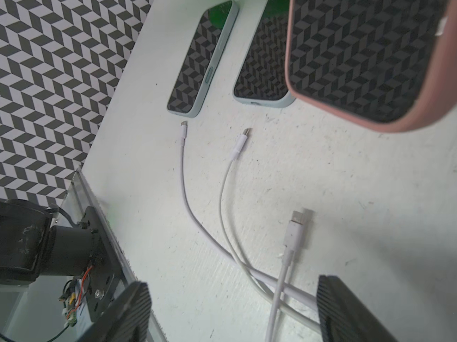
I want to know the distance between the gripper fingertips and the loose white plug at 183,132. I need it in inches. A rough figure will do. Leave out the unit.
8
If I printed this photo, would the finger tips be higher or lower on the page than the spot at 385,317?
higher
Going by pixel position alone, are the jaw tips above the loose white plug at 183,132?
no
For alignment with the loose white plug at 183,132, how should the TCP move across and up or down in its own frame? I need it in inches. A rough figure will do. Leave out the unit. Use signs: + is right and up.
-1, -1
